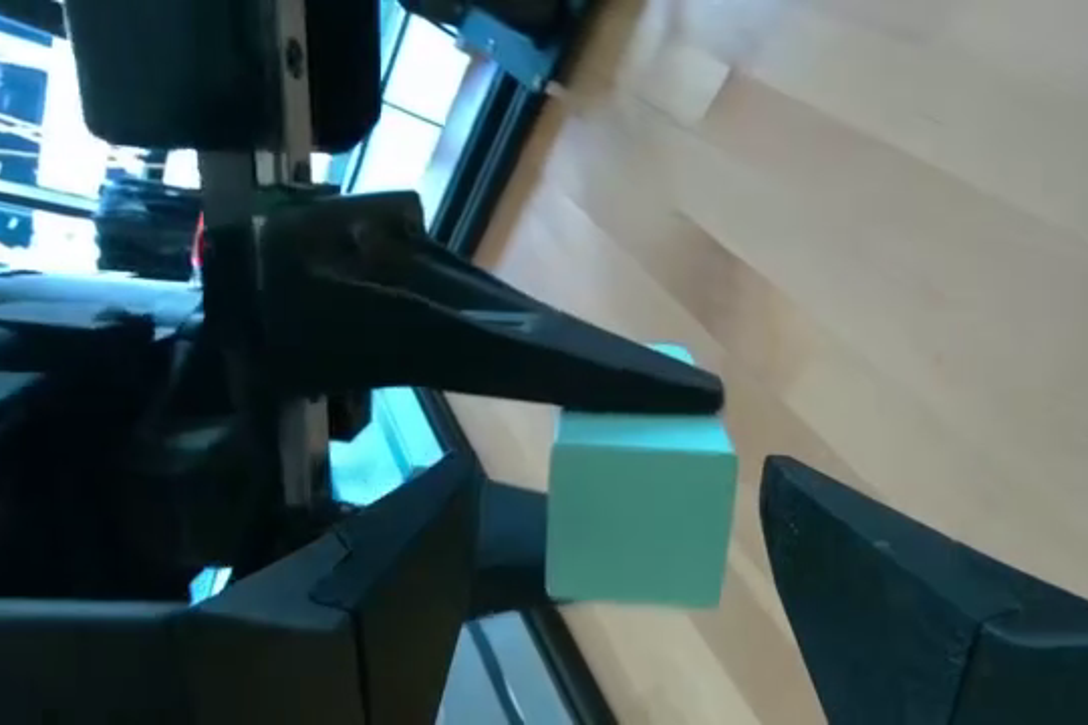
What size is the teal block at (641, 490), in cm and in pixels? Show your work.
Physical span ≈ 3.1 cm
Opposite edges: (637, 603), (644, 416)
Span in the image = √((644 − 637)² + (603 − 416)²) = 187 px
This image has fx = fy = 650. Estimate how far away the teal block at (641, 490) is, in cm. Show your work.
Depth = focal length × physical span / span in the image = 650 × 3.1 / 187 = 10.8 cm
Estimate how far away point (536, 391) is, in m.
0.121
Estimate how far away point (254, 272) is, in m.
0.122
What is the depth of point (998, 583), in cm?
6.4
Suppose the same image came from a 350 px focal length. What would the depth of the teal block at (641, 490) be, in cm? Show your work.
Depth = focal length × physical span / span in the image = 350 × 3.1 / 187 = 5.8 cm
